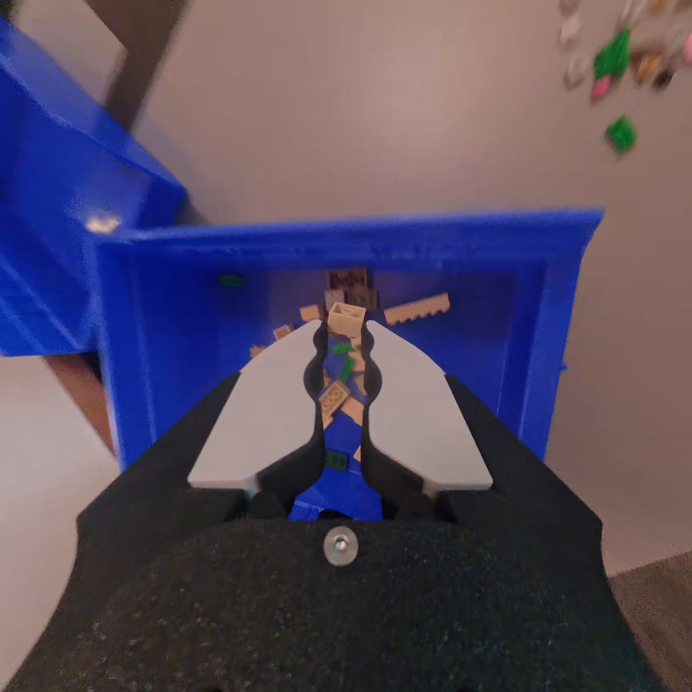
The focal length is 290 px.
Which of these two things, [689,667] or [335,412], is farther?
[689,667]

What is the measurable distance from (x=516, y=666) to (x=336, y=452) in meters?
0.243

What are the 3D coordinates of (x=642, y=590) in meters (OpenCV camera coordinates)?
(0.915, 0.755, 0.896)

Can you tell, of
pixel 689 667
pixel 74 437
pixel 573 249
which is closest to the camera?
pixel 573 249

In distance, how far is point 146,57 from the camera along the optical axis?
26.8 cm

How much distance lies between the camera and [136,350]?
0.748 feet

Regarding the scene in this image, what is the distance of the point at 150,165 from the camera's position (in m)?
0.249

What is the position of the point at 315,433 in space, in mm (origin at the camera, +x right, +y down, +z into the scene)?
(-8, 22, 73)

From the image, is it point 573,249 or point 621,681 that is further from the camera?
point 573,249

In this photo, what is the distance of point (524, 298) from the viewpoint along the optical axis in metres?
0.188

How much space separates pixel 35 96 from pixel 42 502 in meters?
0.483

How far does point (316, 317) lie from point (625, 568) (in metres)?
0.295

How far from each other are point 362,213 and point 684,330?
0.223 meters

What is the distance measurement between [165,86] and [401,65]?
21.9cm

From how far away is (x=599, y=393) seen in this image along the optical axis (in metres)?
0.199

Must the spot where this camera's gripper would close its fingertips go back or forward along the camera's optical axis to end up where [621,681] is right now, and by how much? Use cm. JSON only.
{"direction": "back", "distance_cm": 10.5}

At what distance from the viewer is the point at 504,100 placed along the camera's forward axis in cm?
18.7

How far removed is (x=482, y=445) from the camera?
0.072 meters

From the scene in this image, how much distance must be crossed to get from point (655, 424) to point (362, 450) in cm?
23.1

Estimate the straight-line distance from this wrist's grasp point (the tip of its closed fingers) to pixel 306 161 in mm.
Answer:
173

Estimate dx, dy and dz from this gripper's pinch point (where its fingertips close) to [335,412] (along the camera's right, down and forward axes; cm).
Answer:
(-0.8, 7.1, 12.5)

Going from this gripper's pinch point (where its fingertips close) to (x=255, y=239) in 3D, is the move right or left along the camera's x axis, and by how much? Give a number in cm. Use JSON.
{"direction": "left", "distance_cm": 5.0}

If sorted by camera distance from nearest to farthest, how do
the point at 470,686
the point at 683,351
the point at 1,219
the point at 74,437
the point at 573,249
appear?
the point at 470,686
the point at 573,249
the point at 683,351
the point at 74,437
the point at 1,219

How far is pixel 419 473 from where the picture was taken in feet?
0.212

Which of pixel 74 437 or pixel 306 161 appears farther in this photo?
pixel 74 437

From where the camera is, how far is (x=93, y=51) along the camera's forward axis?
0.939ft

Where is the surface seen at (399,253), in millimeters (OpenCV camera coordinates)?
(32, -55, 173)
